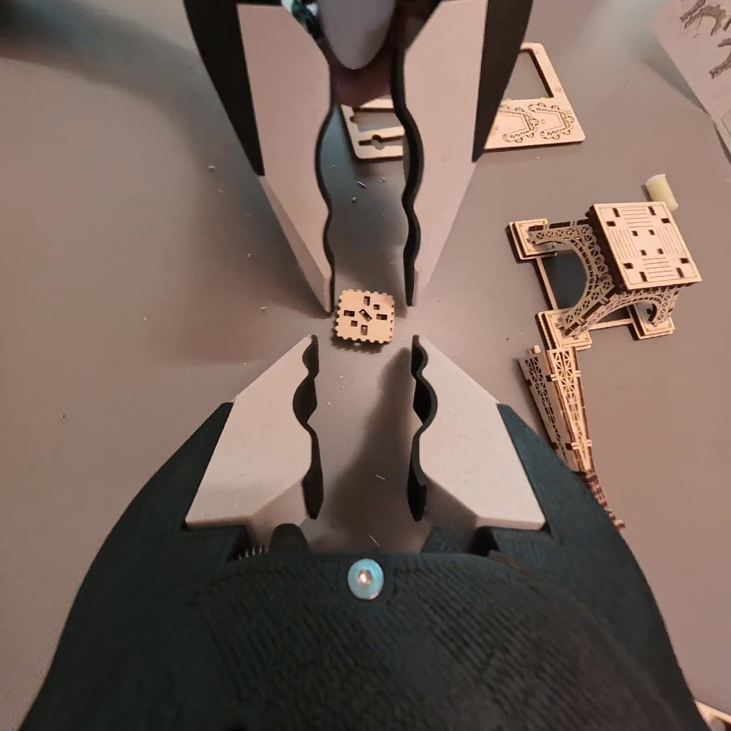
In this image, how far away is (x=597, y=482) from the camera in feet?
0.482

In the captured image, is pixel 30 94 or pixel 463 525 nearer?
pixel 463 525

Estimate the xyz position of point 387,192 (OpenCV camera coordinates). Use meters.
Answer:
(0.013, -0.103, 0.184)

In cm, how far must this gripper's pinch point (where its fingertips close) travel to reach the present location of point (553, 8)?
32.5

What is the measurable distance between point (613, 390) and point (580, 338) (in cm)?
3.6

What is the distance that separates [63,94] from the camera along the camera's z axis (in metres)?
0.168

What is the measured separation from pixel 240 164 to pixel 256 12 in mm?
98

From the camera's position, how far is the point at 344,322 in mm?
151

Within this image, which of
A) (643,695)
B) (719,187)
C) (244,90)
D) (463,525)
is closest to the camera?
(643,695)

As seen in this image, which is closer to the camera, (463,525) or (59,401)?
(463,525)

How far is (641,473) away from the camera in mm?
163

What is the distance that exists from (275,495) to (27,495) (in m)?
0.133

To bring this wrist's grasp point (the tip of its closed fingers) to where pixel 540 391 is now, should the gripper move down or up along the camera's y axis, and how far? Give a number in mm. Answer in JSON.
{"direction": "down", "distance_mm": 28}

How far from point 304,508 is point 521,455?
0.179ft

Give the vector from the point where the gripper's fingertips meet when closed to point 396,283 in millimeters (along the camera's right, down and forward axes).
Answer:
(17, -31, 18)

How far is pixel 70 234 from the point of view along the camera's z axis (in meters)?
0.151

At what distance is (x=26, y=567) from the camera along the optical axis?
118 mm

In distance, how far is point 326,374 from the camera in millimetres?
153

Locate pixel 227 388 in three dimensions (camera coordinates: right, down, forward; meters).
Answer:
(-0.065, 0.011, 0.145)

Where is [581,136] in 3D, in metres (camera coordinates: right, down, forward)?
(0.149, -0.159, 0.212)

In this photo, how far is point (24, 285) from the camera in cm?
14.2

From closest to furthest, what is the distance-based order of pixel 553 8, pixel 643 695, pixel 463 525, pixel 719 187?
pixel 643 695 < pixel 463 525 < pixel 719 187 < pixel 553 8

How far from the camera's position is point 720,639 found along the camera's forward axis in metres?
0.147

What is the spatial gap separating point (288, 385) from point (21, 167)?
0.192 metres

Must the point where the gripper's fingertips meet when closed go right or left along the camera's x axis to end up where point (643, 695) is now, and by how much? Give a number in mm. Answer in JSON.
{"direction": "right", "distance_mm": 36}

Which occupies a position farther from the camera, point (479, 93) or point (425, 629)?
point (479, 93)

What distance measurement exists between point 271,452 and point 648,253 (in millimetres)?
195
